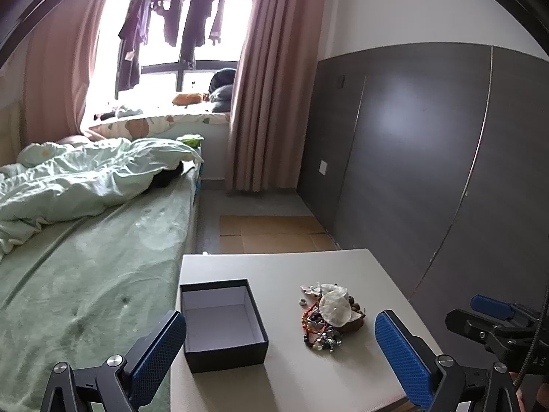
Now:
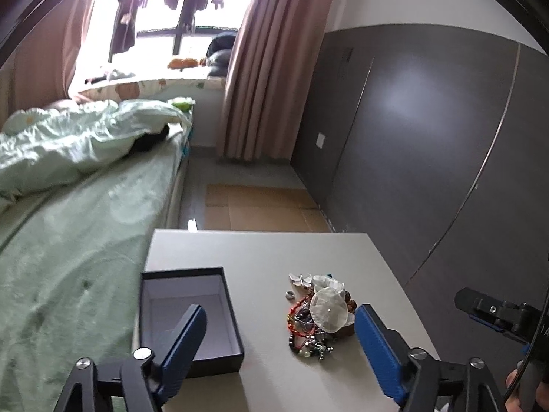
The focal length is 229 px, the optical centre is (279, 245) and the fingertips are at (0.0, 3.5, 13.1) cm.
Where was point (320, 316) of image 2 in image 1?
[327, 314]
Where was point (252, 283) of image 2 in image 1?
[271, 294]
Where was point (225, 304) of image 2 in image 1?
[250, 310]
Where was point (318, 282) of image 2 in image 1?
[325, 288]
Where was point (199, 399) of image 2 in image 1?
[230, 387]
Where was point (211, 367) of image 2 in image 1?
[241, 357]
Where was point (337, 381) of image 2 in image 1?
[347, 369]
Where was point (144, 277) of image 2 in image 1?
[182, 289]
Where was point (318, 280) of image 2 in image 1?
[325, 287]
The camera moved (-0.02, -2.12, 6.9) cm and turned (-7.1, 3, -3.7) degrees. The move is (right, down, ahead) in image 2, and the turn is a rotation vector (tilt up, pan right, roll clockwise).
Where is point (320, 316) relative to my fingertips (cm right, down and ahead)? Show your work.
In image 1: (327, 314)
Lens distortion: small
Without the rotation = (327, 314) rotated by (7.1, -3, 3.7) degrees = (310, 286)
Disparity in y = 286 - 316 = -30 px
Pixels from centre = 286 - 245 = 41 px
Depth = (focal length * move down - pixels from centre * move ahead) / disparity = (229 * (-2.12) - 41 * 6.9) / (-30) = (-485.48 - 282.9) / (-30) = -768.38 / (-30) = 25.6 cm
Right of the camera ≈ 4.8 cm
Down from the camera ≈ 8.3 cm
Offset = (right, down, depth) - fingertips = (4.8, 8.3, 25.6) - (0.0, 3.5, 13.1) = (4.8, 4.8, 12.5) cm
Is that point where the fingertips would close? no
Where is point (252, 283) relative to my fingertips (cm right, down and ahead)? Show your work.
In image 1: (271, 294)
Lens distortion: small
Without the rotation = (271, 294) rotated by (7.1, -3, 3.7) degrees = (257, 264)
Disparity in y = 264 - 283 = -19 px
Pixels from centre = 264 - 245 = 19 px
Depth = (focal length * move down - pixels from centre * move ahead) / disparity = (229 * (-2.12) - 19 * 6.9) / (-19) = (-485.48 - 131.1) / (-19) = -616.58 / (-19) = 32.5 cm
Right of the camera = (x - centre x) * depth / focal length = (252 - 279) * 32.5 / 229 = -3.8 cm
Down from the camera = (y - centre y) * depth / focal length = (283 - 245) * 32.5 / 229 = 5.4 cm
Offset = (right, down, depth) - fingertips = (-3.8, 5.4, 32.5) - (0.0, 3.5, 13.1) = (-3.8, 1.9, 19.4) cm
Is that point where the fingertips would close? no
